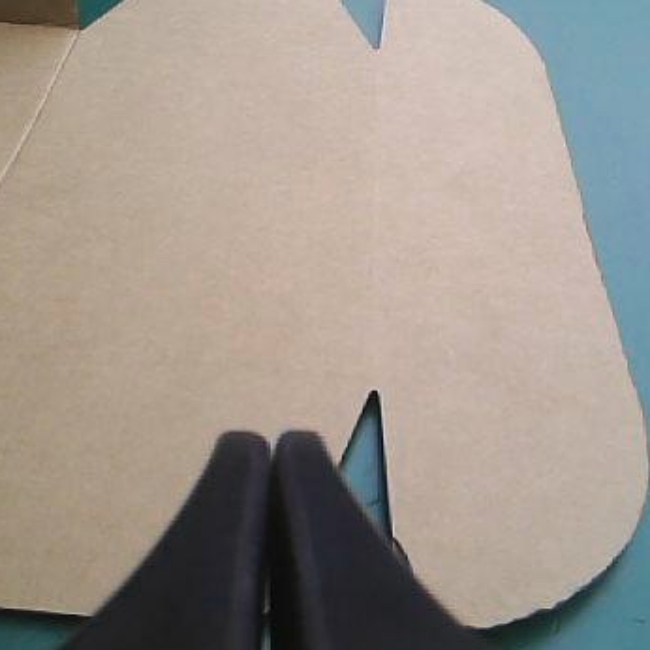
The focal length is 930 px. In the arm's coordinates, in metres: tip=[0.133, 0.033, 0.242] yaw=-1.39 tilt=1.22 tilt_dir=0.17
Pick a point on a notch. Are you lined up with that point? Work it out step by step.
Notch: at (367, 431)
Spot straight below the gripper: below the image
Offset right in the image ≈ 0.044 m
Offset up in the image ≈ 0.141 m
Image right, in the arm's axes = (cos(yaw), sin(yaw)) = (cos(-1.39), sin(-1.39)) = (0.180, -0.984)
Image up, in the arm's axes = (-sin(yaw), cos(yaw)) = (0.984, 0.180)
Move = offset right * image right + offset up * image up = 0.044 * (0.180, -0.984) + 0.141 * (0.984, 0.180) = (0.147, -0.018) m
Goal = tip + move = (0.133, 0.033) + (0.147, -0.018) = (0.280, 0.015) m
Length of the move = sqrt(0.147^2 + (-0.018)^2) = 0.148 m
Lined up (within 0.02 m)? 0.148 >= 0.02, so no
